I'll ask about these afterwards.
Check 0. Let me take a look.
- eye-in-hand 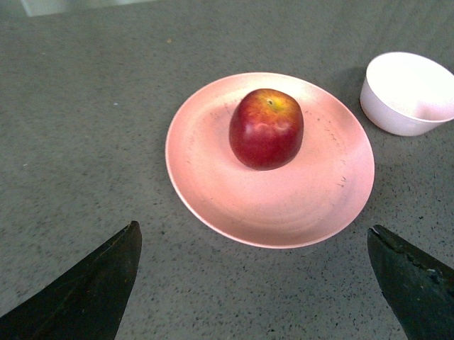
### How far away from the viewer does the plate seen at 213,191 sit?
Approximately 11.9in.

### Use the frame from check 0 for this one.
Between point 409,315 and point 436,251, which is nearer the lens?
Point 409,315.

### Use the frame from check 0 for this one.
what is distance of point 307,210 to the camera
Approximately 11.7in.

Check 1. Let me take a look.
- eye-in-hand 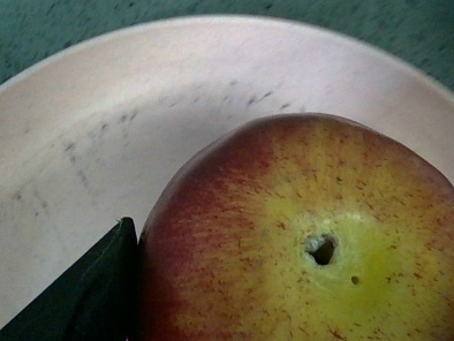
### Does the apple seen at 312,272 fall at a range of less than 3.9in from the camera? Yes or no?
Yes.

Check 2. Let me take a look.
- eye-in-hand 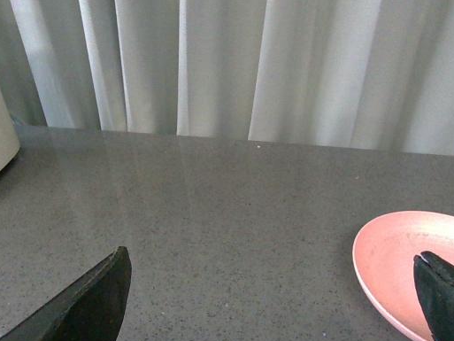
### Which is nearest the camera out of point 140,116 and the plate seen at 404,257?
The plate seen at 404,257.

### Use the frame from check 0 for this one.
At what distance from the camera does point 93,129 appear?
Approximately 13.6in.

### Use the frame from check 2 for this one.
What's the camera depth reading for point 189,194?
Approximately 22.6in.

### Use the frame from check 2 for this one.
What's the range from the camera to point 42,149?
Approximately 28.7in.

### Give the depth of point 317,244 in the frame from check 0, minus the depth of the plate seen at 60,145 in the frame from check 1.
4.4in.

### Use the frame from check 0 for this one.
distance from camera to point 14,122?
Approximately 13.7in.

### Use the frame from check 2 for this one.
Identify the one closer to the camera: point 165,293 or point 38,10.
Point 165,293.

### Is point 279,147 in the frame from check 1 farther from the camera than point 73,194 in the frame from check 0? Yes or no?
No.

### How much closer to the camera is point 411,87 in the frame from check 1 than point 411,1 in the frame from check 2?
16.8in.

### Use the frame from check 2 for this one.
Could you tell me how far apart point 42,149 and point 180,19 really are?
Approximately 15.1in.

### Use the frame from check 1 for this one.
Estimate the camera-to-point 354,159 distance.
Approximately 3.3in.

